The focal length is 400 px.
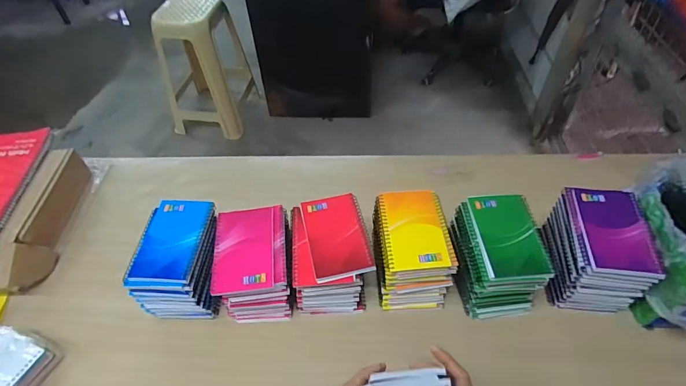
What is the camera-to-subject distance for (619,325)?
590mm

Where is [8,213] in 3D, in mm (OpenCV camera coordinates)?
(-551, 34, 656)

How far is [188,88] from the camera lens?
2.66 m

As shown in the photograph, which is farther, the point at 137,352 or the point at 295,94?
the point at 295,94

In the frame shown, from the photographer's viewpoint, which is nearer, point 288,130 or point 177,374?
point 177,374

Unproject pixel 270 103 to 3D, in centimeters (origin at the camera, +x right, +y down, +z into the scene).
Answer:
(-44.1, -54.3, 242.0)

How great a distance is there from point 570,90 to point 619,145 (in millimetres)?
445

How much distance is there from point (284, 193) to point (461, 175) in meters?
0.36

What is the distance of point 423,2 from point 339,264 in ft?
7.45

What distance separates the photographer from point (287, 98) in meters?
2.38

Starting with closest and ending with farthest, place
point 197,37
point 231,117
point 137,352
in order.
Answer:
1. point 137,352
2. point 197,37
3. point 231,117

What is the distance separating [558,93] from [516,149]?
1.176 ft

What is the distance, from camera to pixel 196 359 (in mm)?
650

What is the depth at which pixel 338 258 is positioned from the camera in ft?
1.75

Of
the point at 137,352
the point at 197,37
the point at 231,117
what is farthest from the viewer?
the point at 231,117

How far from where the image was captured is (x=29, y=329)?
0.59 m

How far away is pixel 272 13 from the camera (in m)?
2.12

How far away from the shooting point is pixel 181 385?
2.057 ft

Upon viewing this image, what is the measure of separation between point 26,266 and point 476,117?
229.7 centimetres

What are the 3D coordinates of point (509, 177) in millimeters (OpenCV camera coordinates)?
(324, -30, 777)

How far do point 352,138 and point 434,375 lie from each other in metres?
2.08

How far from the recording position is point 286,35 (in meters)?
2.20
